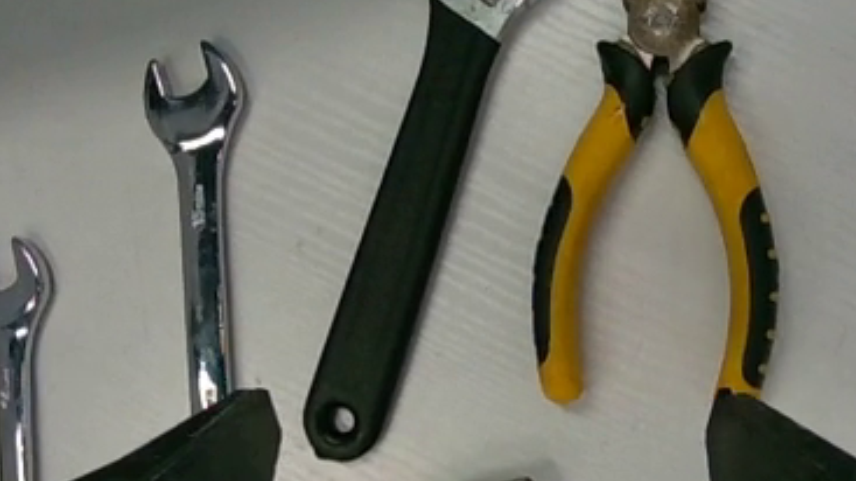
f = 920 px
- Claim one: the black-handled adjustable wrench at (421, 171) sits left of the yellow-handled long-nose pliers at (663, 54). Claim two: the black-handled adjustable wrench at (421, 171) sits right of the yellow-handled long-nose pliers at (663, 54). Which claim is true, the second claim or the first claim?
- the first claim
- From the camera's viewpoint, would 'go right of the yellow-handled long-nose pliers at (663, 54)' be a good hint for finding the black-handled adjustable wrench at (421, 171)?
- no
